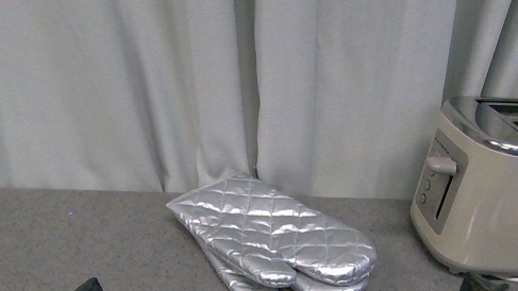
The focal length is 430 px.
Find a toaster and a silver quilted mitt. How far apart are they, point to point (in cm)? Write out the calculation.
Toaster: at (494, 209), depth ~ 47.3 cm
Silver quilted mitt: at (273, 241), depth ~ 54.4 cm
Offset across the image ~ 24.5 cm
Depth offset = 54.4 - 47.3 = 7.1 cm
Distance = sqrt(offset across the image**2 + depth offset**2) = sqrt(24.5**2 + 7.1**2) = 25.5 cm
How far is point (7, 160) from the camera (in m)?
0.671
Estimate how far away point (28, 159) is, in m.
0.669
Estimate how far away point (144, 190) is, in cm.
69.5
